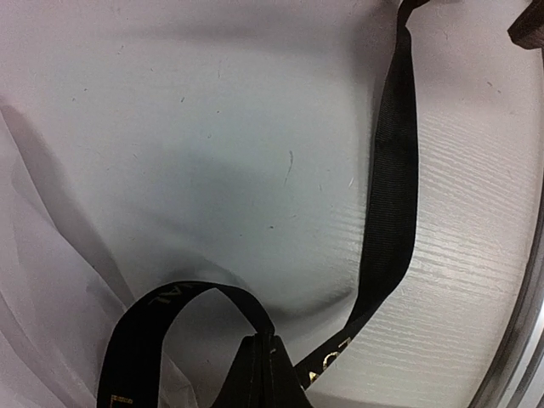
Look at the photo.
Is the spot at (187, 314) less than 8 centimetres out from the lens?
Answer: No.
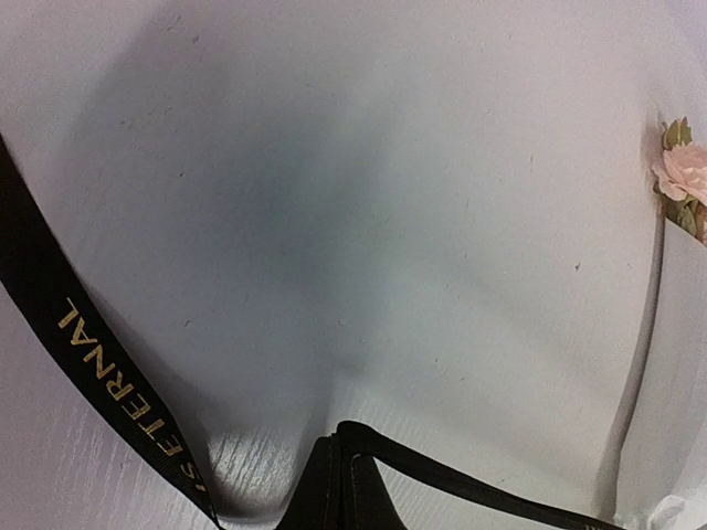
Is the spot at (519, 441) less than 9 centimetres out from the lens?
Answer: No.
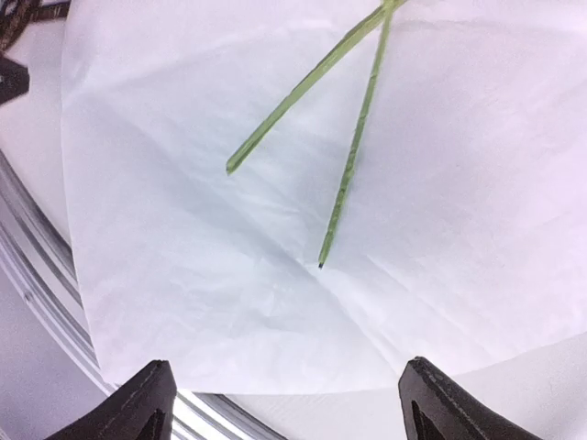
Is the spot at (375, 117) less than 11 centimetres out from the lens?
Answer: No.
